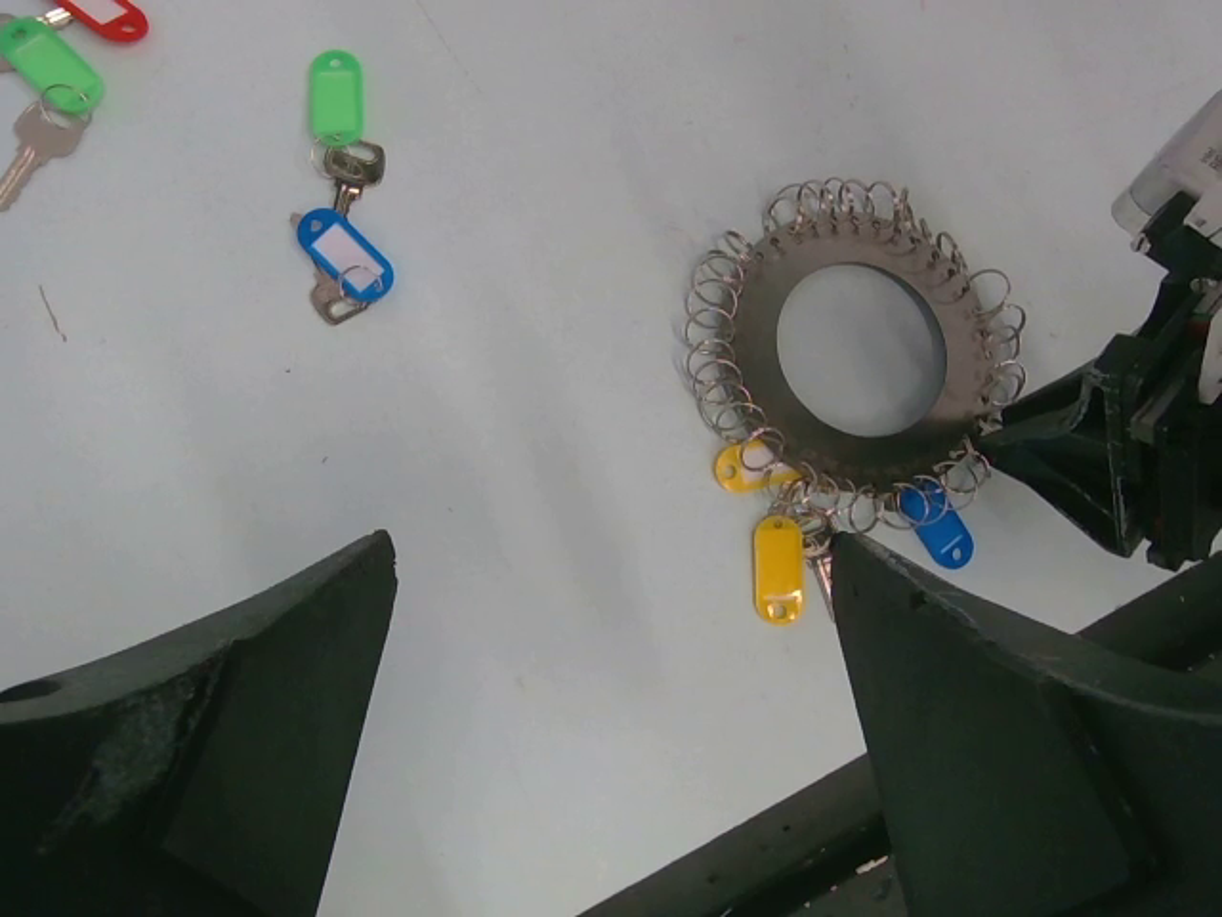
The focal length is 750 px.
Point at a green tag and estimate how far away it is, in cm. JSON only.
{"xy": [337, 85], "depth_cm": 32.9}
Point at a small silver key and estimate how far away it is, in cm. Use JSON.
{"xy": [48, 142], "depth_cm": 31.0}
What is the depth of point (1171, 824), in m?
0.060
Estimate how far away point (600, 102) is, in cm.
35.3
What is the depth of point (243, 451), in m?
0.307
